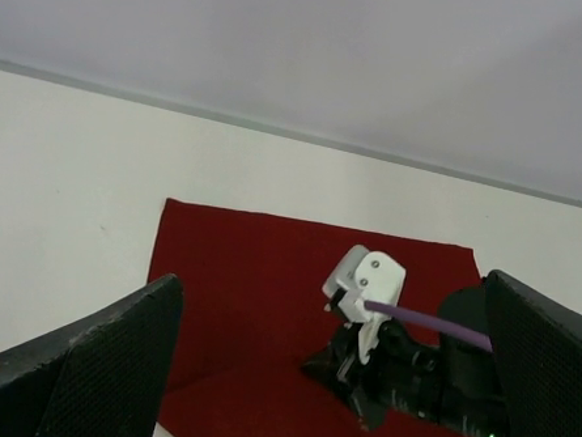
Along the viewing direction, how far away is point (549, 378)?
Point (549, 378) sits about 9.8 cm away.
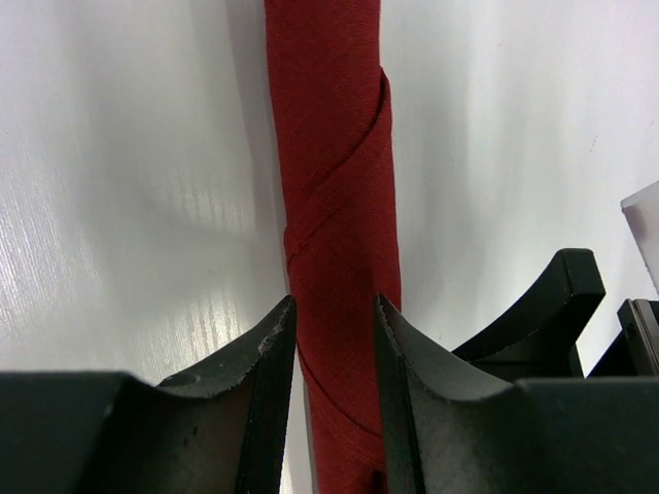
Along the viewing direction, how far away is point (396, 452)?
Point (396, 452) sits about 8.1 cm away.
